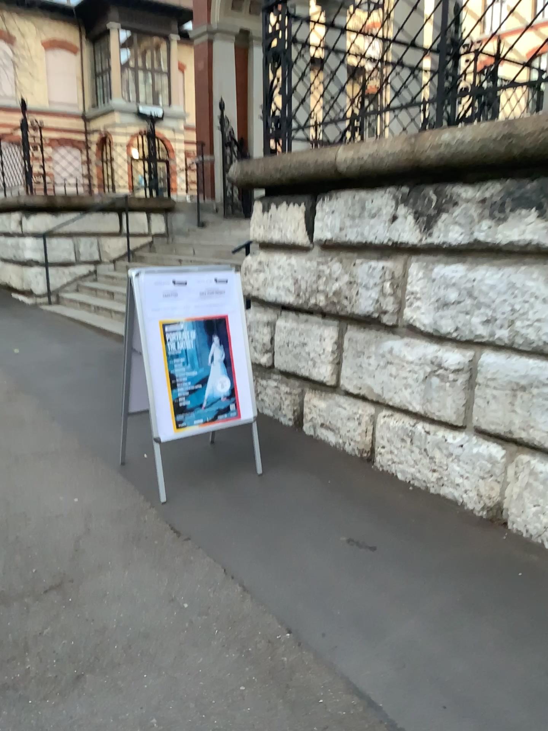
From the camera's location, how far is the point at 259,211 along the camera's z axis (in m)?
4.50

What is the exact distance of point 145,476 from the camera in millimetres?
3418

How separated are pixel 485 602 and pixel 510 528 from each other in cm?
64

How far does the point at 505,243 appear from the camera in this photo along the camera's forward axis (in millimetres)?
2822

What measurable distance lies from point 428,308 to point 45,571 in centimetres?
222

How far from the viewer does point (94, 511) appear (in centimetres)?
302

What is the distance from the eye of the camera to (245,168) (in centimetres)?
416

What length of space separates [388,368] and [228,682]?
199 centimetres

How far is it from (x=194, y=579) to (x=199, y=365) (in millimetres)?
1168

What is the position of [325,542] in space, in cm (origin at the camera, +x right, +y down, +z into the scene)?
(24, 84, 277)

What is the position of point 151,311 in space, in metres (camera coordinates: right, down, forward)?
(-0.62, -0.24, 3.12)

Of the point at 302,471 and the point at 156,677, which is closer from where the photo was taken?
the point at 156,677

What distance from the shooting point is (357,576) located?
8.24 ft

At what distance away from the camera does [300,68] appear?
3.99 m

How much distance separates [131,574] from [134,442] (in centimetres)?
146

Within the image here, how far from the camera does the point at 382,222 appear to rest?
346 centimetres

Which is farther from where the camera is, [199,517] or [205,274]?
[205,274]

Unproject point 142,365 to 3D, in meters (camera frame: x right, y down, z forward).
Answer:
(-0.67, 0.04, 3.15)

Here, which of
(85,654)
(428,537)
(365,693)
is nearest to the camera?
(365,693)

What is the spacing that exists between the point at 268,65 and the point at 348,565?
10.9ft

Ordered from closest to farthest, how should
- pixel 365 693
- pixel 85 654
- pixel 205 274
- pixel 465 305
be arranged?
pixel 365 693 < pixel 85 654 < pixel 465 305 < pixel 205 274

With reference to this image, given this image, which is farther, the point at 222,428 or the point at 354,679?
the point at 222,428

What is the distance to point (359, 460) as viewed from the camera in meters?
3.71
